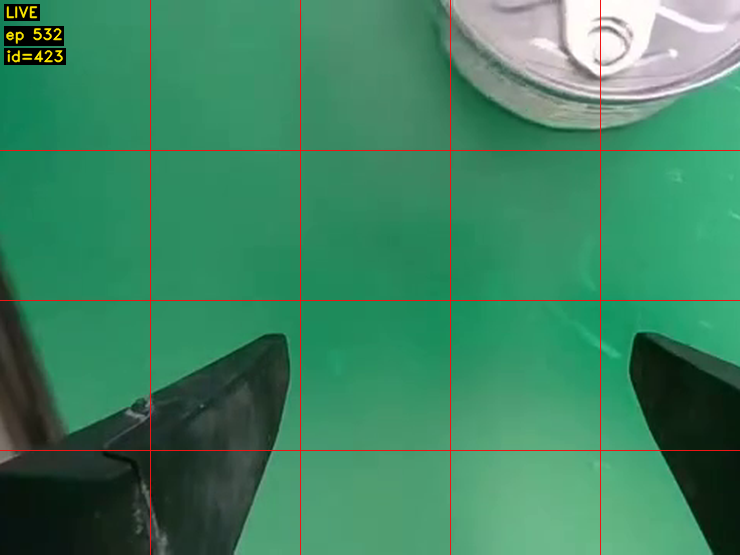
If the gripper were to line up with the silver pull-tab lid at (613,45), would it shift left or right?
right
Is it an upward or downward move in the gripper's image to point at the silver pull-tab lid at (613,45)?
up
